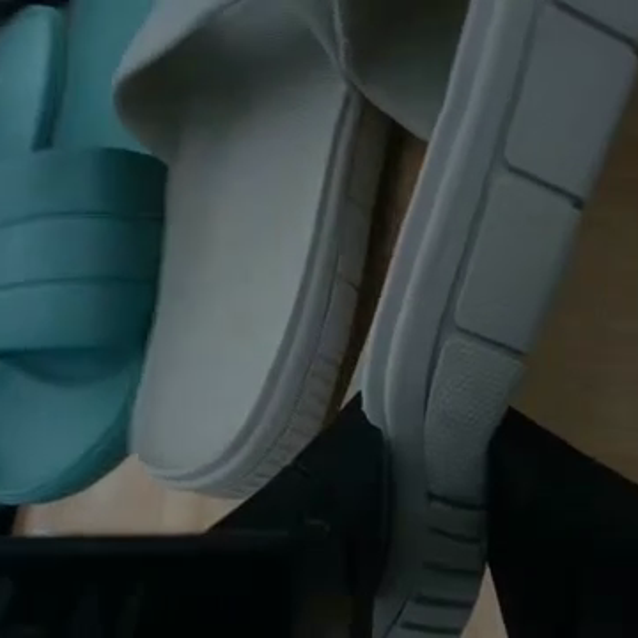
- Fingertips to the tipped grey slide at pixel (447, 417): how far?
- 27 mm.
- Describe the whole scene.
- Teal and pale grey slide sandals are seen close up over a wooden-looking surface in dim light. One of the grey ones is tipped on its side, showing its sole, between the black fingers of a gripper. The teal footwear is off to the left.
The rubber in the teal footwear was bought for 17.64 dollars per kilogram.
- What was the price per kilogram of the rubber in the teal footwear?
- The rubber cost 17.64 dollars per kilogram.
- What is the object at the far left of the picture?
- A teal slide sandal
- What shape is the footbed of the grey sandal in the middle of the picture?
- It is a long, flat shape with a rounded end.
